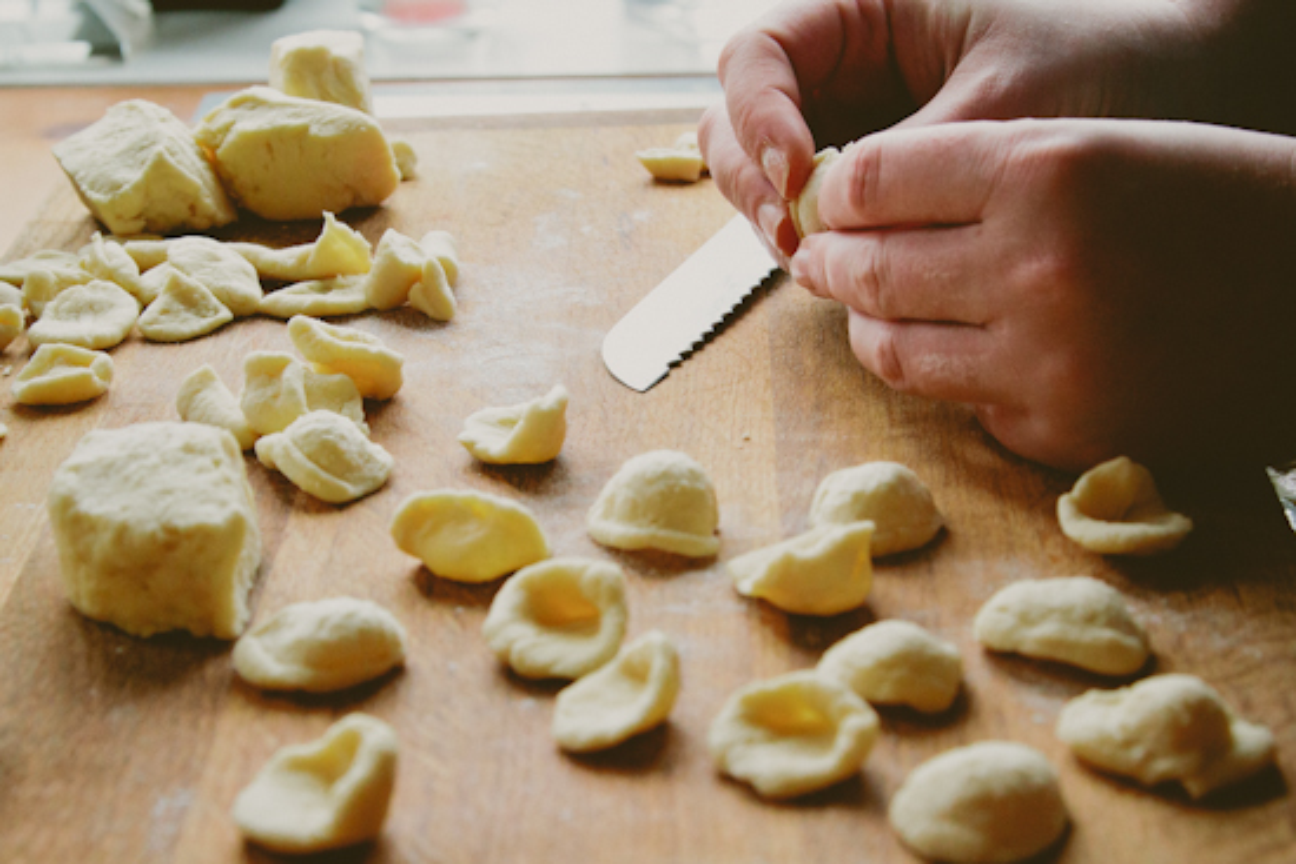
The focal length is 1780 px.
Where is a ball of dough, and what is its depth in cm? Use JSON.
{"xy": [156, 528], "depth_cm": 34.1}
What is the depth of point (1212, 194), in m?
0.358
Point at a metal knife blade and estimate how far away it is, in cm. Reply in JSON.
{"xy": [686, 307], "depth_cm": 44.9}
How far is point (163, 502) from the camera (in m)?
0.345
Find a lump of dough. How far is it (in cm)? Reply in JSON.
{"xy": [1165, 733], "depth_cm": 30.4}
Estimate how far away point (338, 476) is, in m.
0.382
